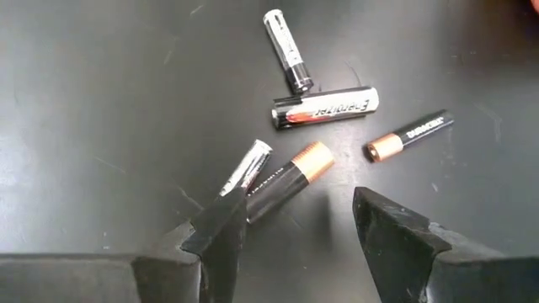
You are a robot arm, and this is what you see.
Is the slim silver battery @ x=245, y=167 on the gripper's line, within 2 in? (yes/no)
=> Yes
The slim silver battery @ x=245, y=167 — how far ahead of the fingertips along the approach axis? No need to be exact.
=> 1 in
